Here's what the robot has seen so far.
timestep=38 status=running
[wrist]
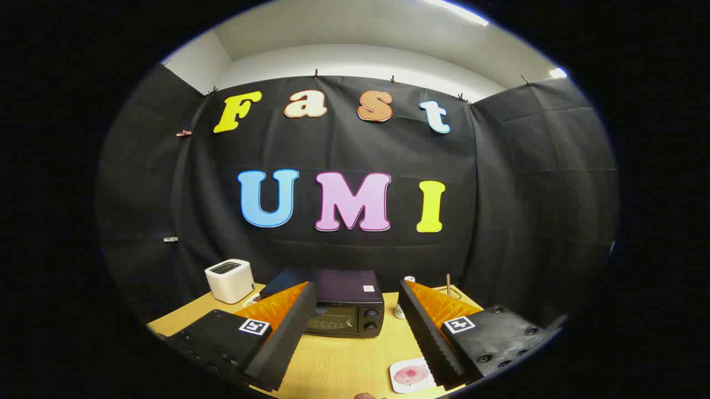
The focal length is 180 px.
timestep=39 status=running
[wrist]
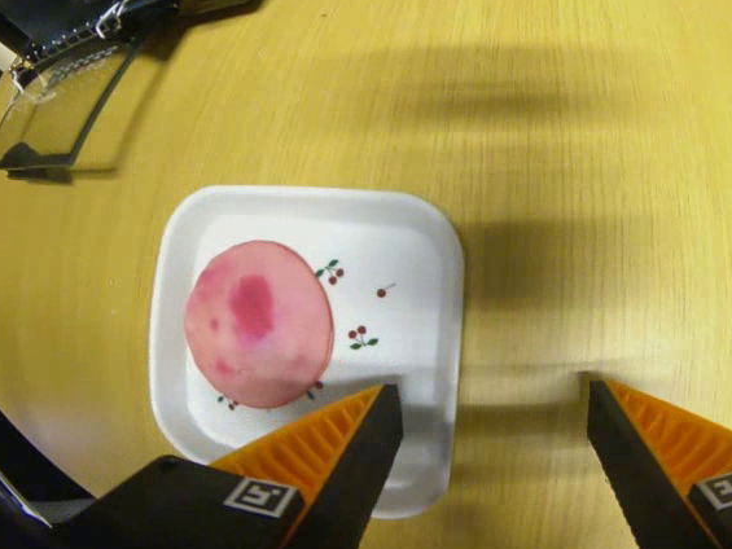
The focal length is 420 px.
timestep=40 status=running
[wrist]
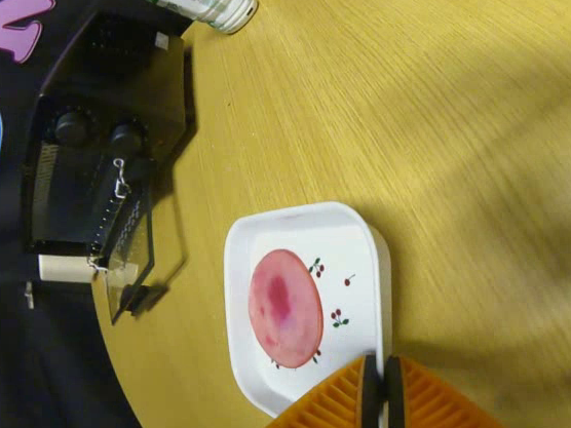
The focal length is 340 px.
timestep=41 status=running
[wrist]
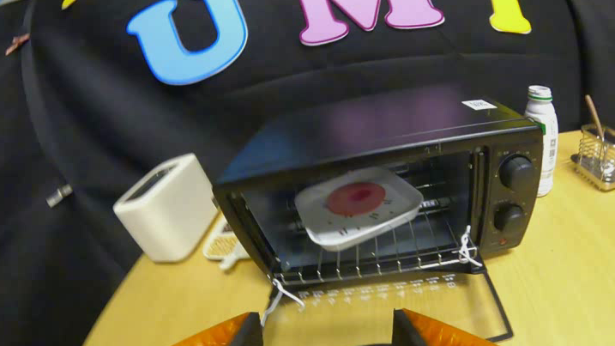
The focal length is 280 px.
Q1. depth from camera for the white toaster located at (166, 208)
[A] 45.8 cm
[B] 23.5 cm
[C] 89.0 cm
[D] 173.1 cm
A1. [A] 45.8 cm

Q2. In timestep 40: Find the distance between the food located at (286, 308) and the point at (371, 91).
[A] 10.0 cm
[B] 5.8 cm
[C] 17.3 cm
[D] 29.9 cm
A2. [C] 17.3 cm

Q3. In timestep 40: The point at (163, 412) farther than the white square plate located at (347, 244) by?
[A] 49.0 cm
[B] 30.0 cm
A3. [B] 30.0 cm

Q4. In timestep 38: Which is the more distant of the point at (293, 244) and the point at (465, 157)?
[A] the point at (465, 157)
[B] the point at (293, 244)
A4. [A] the point at (465, 157)

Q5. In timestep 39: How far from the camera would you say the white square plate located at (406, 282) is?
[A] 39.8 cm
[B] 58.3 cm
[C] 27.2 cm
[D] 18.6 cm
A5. [D] 18.6 cm

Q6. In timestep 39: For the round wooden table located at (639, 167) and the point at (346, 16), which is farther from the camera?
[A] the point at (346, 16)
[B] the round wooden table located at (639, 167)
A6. [A] the point at (346, 16)

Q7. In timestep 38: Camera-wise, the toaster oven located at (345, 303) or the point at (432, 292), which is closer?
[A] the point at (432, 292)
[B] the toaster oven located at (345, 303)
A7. [A] the point at (432, 292)

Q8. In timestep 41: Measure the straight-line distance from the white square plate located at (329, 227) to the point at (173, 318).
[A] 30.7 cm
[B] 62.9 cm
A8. [A] 30.7 cm

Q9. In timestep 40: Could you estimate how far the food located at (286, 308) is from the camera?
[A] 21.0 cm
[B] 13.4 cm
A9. [A] 21.0 cm

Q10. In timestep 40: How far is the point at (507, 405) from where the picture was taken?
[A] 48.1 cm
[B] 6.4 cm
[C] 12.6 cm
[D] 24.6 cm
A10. [C] 12.6 cm

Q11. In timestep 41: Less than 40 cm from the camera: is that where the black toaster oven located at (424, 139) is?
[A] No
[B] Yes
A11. [B] Yes

